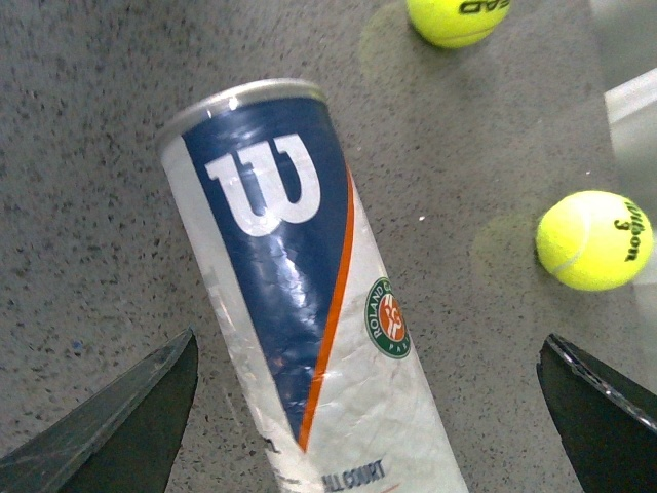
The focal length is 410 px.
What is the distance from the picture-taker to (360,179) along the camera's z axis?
24.9cm

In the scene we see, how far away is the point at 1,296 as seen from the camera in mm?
155

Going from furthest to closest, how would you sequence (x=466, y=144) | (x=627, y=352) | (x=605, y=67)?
(x=605, y=67) → (x=627, y=352) → (x=466, y=144)

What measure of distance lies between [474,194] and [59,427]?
28.1cm

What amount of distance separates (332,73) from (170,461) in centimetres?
22.9

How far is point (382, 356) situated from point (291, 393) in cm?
3.3

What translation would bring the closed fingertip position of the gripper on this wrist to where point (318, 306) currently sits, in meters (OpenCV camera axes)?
(-0.011, -0.005, 0.029)

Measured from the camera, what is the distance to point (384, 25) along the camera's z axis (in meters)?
0.281

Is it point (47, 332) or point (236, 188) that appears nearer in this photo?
point (236, 188)

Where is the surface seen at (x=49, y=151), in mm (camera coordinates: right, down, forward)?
(-118, -42, 171)

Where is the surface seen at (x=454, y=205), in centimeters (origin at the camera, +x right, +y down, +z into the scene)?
(8.7, -3.1, 28.2)

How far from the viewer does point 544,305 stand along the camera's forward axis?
1.006ft

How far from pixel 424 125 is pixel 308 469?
0.232 m

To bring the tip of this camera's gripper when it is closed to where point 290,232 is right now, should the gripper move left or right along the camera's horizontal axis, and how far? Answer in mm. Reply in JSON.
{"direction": "left", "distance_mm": 20}

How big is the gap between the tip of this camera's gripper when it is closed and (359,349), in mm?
35

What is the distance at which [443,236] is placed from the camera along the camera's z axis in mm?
273

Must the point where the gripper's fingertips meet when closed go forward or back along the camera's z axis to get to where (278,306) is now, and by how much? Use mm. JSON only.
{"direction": "forward", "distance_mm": 27}

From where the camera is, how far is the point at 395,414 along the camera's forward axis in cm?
13.7

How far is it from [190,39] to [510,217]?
0.805 feet

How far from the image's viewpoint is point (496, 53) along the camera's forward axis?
0.339m

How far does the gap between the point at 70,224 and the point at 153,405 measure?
0.409ft

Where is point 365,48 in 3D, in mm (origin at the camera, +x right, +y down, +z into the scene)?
(25, -134, 269)

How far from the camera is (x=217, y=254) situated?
0.426 ft

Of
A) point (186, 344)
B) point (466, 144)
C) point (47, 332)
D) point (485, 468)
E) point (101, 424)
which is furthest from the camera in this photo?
point (466, 144)

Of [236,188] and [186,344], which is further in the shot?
[236,188]

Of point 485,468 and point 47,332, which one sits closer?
point 47,332

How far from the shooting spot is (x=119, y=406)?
71 mm
